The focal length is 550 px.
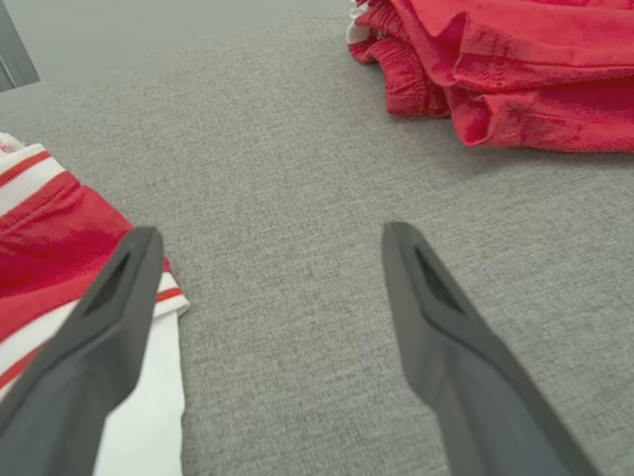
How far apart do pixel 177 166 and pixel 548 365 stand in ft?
0.562

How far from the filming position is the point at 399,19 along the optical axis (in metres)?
0.260

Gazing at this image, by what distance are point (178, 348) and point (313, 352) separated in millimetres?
45

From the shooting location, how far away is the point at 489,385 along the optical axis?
0.257 feet

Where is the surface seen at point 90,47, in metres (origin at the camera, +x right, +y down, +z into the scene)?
(-0.278, -0.234, 0.635)

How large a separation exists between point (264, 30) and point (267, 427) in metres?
0.293

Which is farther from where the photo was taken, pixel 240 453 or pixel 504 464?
pixel 240 453

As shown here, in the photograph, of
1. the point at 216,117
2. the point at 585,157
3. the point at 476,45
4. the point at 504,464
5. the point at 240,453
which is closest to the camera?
the point at 504,464

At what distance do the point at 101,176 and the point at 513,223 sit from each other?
18.2 centimetres

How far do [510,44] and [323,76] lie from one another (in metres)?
0.118

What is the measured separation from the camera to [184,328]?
18.8 centimetres

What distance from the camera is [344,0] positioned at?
691 mm

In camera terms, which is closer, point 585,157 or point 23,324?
point 23,324

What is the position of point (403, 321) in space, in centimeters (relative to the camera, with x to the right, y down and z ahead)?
(1.4, 1.4, 9.4)

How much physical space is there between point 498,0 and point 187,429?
20.5 cm

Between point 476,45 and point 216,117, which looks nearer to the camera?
point 476,45

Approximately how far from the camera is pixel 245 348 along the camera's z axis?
181mm

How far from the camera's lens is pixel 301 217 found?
0.221 m

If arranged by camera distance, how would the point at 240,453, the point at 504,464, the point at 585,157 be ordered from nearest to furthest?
the point at 504,464 → the point at 240,453 → the point at 585,157

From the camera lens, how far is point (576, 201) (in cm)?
21.7

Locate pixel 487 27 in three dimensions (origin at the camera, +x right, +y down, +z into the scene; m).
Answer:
(0.062, -0.077, 0.205)

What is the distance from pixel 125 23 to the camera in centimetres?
63.0

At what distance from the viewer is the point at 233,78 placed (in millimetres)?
315
